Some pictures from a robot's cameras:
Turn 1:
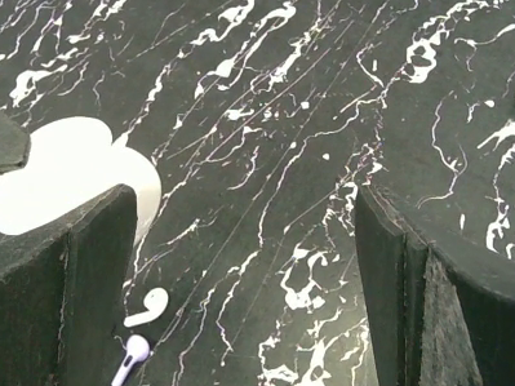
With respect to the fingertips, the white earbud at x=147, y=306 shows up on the left side of the frame.
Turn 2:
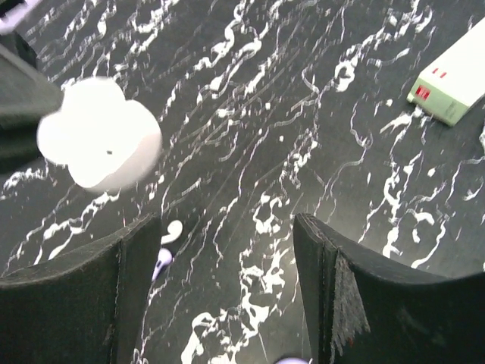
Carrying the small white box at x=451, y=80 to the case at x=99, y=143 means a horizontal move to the left in the frame.
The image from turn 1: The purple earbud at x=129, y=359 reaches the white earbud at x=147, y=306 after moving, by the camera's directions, 8 mm to the right, 29 mm up and 15 mm forward.
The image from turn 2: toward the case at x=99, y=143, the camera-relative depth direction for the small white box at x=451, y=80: closer
